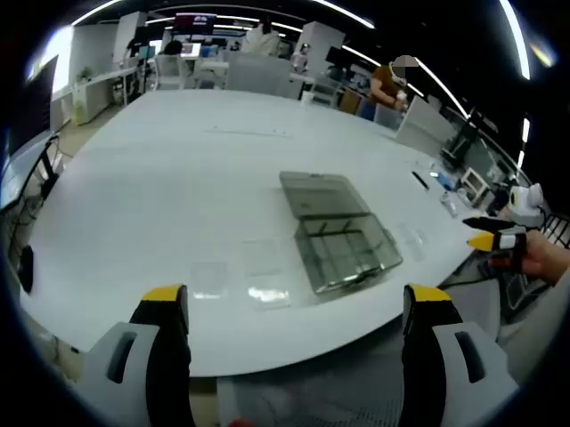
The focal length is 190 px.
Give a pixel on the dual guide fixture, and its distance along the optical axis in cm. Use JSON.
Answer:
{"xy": [346, 252], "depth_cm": 32.0}

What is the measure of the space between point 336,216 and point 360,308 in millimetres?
161

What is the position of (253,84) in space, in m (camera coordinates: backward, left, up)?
(-1.044, 0.266, 0.810)

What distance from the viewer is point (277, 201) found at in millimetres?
364

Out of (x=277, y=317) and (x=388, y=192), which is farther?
(x=388, y=192)

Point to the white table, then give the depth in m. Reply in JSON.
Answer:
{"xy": [196, 169], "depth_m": 0.366}

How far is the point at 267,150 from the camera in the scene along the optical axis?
49.4cm

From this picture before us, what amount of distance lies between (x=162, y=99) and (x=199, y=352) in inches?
39.67

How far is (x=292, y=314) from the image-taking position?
8.70 inches

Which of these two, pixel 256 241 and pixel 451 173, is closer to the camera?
pixel 256 241

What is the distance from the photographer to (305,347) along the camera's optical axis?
0.625 ft

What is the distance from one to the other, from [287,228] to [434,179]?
96.9 centimetres

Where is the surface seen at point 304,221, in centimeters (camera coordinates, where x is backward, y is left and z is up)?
(-29.4, -1.7, -2.5)

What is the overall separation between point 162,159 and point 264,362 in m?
0.445

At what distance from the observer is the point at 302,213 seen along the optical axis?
12.16 inches

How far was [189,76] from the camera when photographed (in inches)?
61.44

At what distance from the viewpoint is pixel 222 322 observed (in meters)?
0.187

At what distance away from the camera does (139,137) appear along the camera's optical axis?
15.51 inches

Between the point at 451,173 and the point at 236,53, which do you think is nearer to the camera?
the point at 236,53
